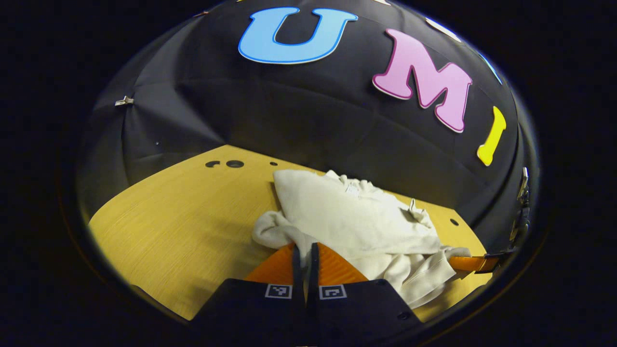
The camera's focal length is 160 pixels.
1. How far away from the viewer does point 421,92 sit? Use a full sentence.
Point 421,92 sits 25.9 cm from the camera.
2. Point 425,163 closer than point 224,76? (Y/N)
N
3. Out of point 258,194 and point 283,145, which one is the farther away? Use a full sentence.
Of point 258,194 and point 283,145, the one with the larger depth is point 283,145.
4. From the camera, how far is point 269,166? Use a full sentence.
In this image, the depth of point 269,166 is roughly 44.5 cm.
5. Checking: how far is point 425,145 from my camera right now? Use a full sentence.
The distance between the lens and point 425,145 is 35.1 cm.
